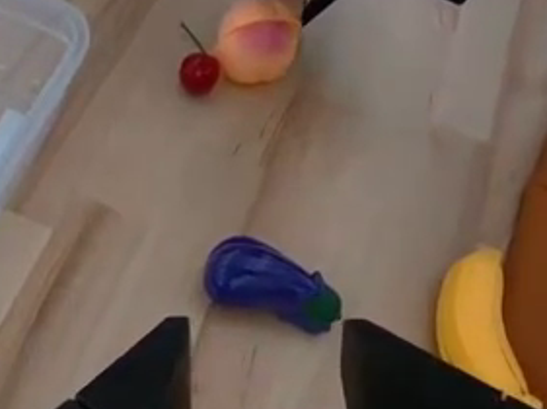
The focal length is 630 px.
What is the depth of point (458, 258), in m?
0.380
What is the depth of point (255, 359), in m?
0.328
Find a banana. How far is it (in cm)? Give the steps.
Pixel: (474, 345)
Opposite edges: (439, 346), (505, 329)
Span in the image = sqrt((505 - 439)^2 + (346 - 329)^2) = 68 px
Real span: about 3.6 cm
Distance from the camera = focal length * real span / span in the image = 630 * 3.6 / 68 = 33.4 cm
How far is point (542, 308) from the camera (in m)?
0.366
